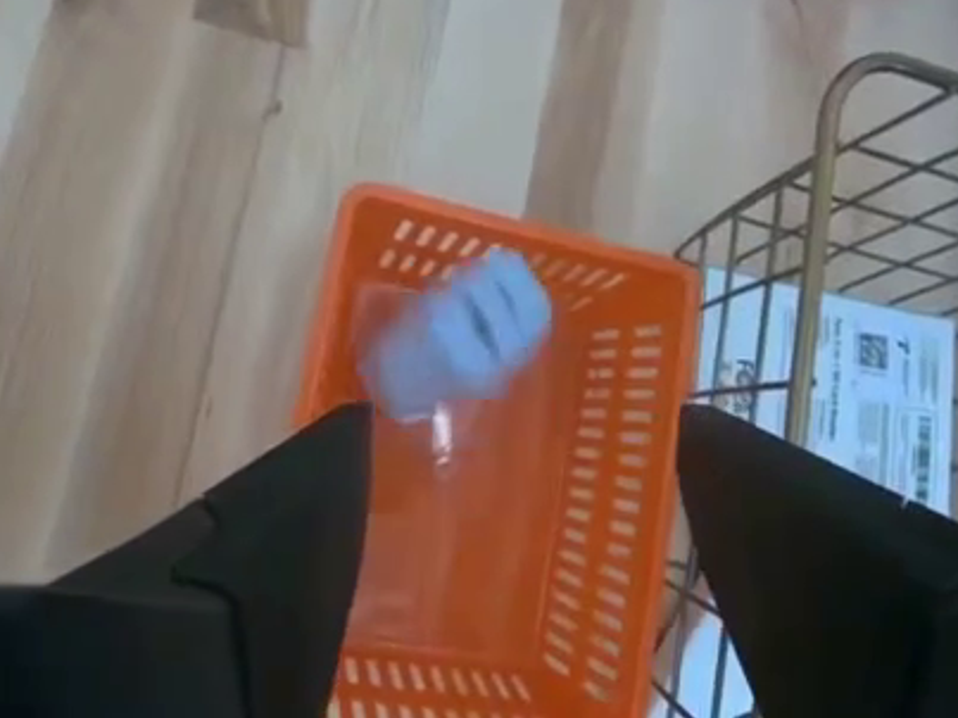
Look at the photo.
**Question:** What depth does the camera see the orange bin @ (x=509, y=488) at? [mm] Digits only.
**Answer:** 271

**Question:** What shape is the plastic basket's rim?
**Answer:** The plastic basket's rim is a rectangle with rounded corners.

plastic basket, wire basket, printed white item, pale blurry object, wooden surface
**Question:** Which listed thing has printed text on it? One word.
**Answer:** Item

**Question:** Tell me if the pale blue cube @ (x=452, y=331) is wider than 16mm. Reply YES or NO.
**Answer:** YES

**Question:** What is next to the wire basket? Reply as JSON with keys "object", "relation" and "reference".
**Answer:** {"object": "orange basket", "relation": "next to", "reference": "wire basket"}

